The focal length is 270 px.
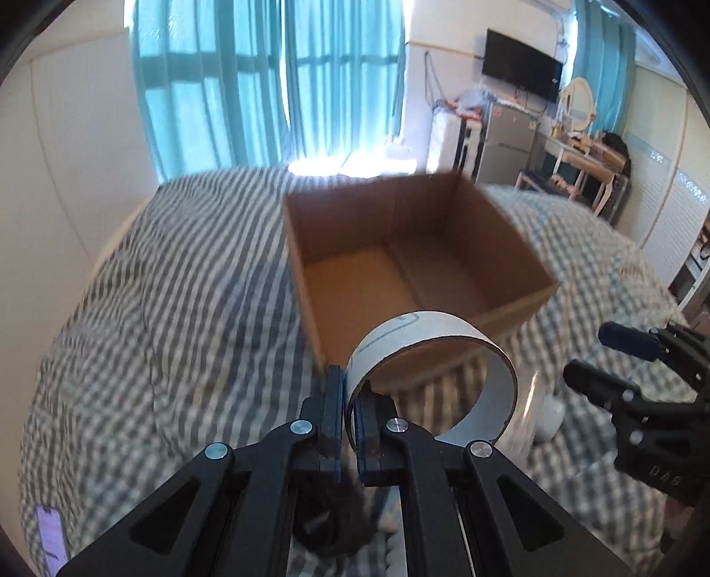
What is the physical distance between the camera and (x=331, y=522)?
16.5 centimetres

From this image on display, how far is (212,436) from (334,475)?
20.0 cm

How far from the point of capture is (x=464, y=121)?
4.446ft

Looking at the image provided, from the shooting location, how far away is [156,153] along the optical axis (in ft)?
1.969

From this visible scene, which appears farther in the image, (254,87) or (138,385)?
(254,87)

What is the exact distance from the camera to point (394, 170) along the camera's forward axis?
150.1 centimetres

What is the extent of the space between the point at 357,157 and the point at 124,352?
6.416ft

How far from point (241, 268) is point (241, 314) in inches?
2.82

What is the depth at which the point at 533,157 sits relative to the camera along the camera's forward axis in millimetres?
1589

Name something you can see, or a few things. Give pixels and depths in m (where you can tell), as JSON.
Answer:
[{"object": "phone", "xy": [51, 531]}, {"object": "fridge", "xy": [510, 138], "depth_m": 1.384}, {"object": "grey-and-white striped bedding", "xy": [178, 311], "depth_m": 0.291}, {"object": "white tape roll", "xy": [426, 355], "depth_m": 0.187}]

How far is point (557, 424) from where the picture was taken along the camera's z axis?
20.3cm

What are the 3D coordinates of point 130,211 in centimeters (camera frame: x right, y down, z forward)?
(-56.2, -24.4, 52.3)

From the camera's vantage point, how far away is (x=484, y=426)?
0.124 meters

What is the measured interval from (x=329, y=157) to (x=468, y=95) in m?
1.285

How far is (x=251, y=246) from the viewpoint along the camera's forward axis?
0.360 m

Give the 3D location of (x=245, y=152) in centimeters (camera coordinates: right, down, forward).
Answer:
(-53.3, -81.9, 124.5)

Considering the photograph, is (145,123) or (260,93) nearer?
(145,123)

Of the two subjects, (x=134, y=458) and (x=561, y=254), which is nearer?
(x=134, y=458)
